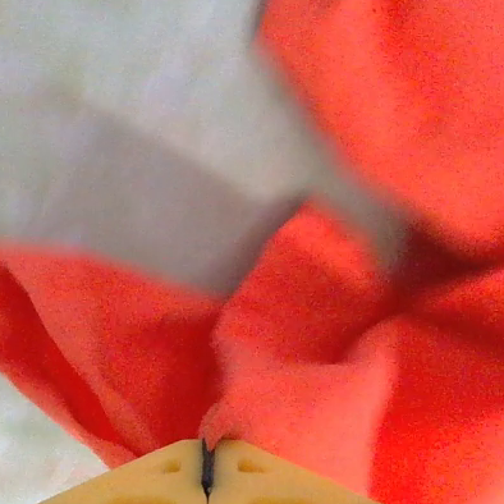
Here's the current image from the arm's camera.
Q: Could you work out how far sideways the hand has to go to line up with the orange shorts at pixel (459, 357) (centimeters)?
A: right: 9.3
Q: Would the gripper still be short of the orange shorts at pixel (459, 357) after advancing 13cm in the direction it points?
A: no
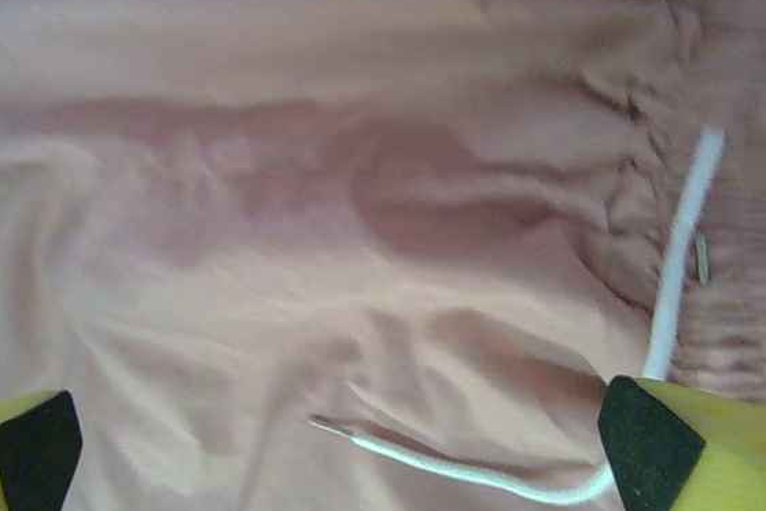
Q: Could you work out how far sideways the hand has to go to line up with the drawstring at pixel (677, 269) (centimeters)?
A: right: 10.8
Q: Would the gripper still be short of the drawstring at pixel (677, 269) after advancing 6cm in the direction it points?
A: yes
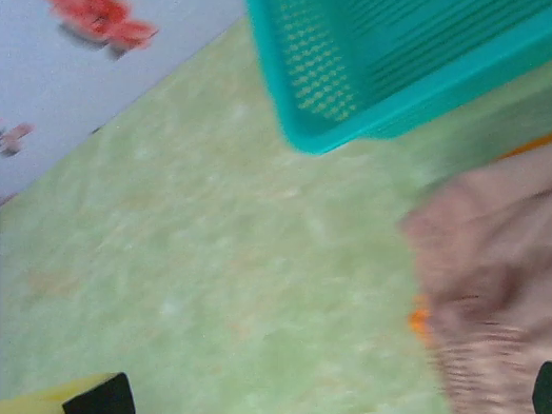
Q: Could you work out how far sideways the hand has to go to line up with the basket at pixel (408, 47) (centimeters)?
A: right: 6.9
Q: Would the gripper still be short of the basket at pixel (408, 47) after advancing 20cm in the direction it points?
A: yes
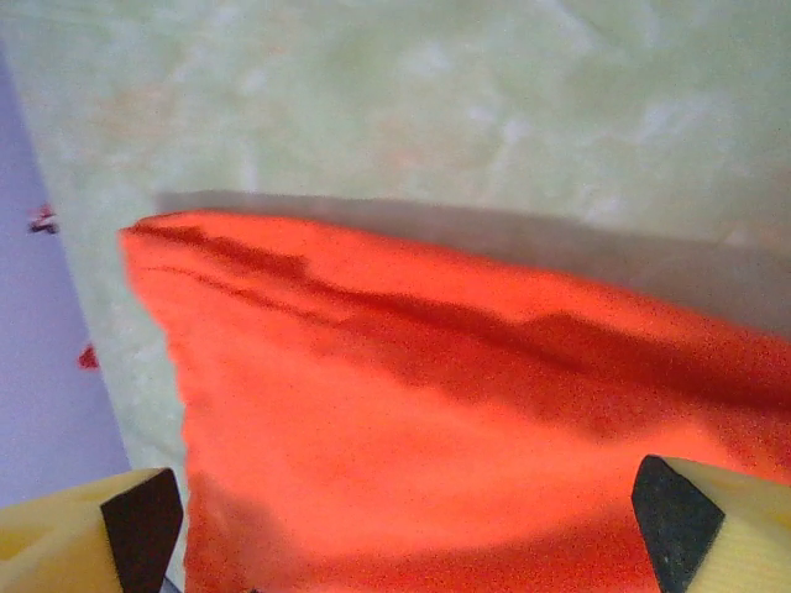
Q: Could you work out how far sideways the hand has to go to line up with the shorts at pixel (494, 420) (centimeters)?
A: right: 2.8
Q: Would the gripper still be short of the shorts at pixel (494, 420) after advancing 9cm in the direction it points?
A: no
